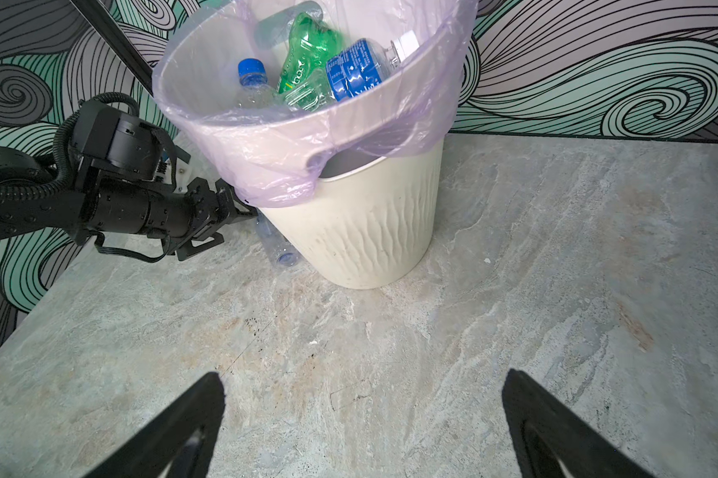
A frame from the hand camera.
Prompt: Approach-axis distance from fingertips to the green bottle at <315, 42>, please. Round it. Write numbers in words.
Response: thirty-two centimetres

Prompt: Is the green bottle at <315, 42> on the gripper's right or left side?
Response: left

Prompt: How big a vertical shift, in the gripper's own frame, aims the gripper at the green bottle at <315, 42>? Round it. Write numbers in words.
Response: up twelve centimetres

